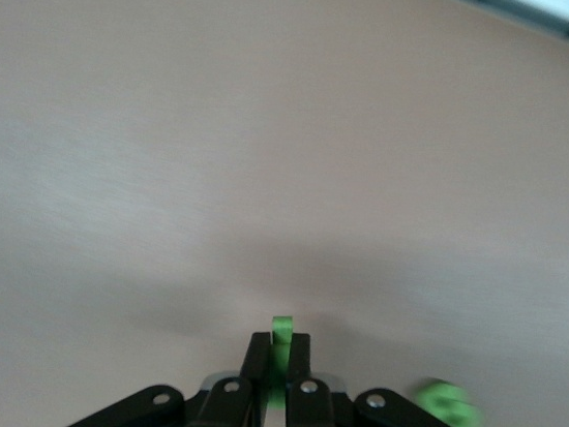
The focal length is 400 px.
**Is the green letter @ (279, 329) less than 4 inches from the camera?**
no

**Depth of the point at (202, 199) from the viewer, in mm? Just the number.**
218

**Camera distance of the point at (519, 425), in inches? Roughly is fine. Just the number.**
9

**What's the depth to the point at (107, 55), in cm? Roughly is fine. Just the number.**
22

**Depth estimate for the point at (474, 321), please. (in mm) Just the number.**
222

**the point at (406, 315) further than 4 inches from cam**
yes

